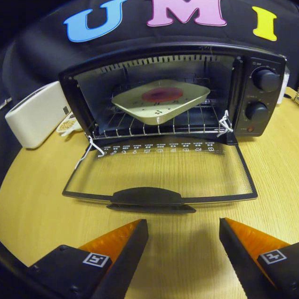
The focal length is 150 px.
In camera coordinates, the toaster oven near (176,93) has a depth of 25 cm.
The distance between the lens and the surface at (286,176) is 18 cm.
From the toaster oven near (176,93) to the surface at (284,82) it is 33 cm.
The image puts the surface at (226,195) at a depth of 18 cm.
